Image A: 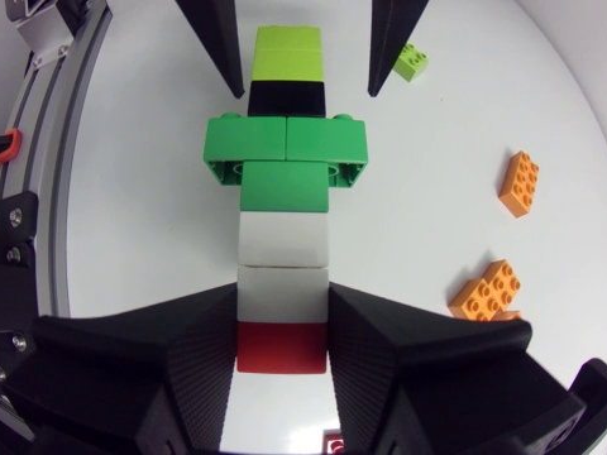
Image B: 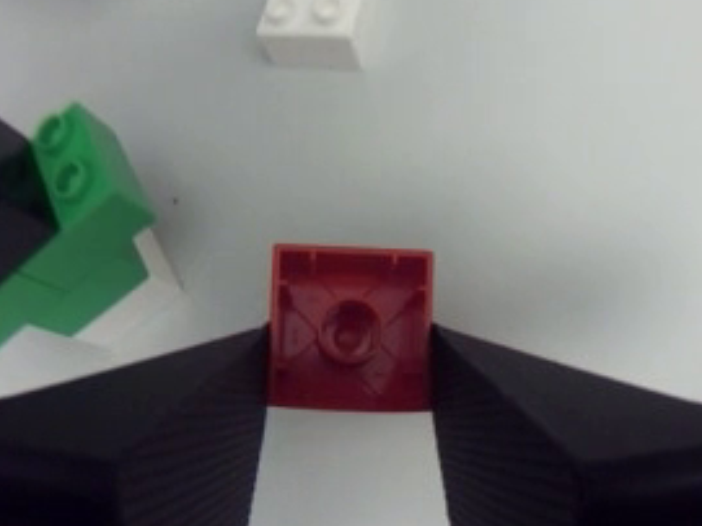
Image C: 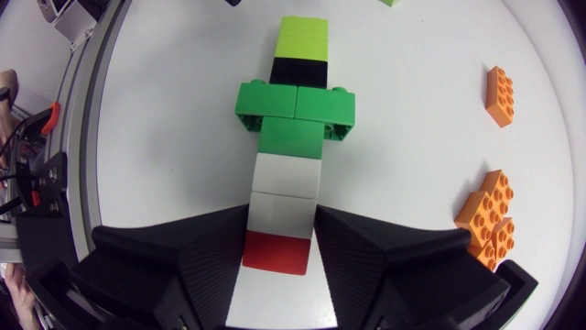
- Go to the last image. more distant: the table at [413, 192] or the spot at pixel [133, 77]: spot at pixel [133, 77]
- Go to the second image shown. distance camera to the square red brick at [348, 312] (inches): 5
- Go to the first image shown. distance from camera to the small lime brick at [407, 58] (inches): 9
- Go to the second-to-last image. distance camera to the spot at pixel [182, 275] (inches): 7
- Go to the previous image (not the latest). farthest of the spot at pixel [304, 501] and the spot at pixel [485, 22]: spot at pixel [485, 22]
